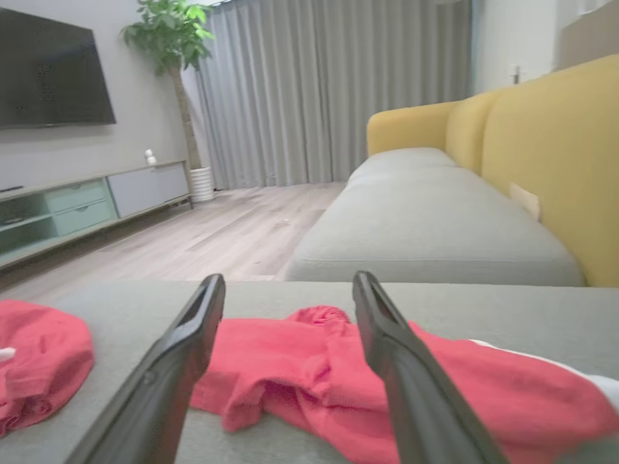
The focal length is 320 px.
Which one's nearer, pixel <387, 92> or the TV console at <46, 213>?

The TV console at <46, 213>.

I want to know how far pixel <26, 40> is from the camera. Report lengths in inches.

About 77.7in.

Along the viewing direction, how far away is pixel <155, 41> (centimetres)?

About 300.7cm.

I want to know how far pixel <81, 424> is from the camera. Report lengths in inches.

About 9.6in.

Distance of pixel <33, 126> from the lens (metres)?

About 2.008m.

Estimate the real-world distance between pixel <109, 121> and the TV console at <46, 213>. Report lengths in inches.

About 44.2in.

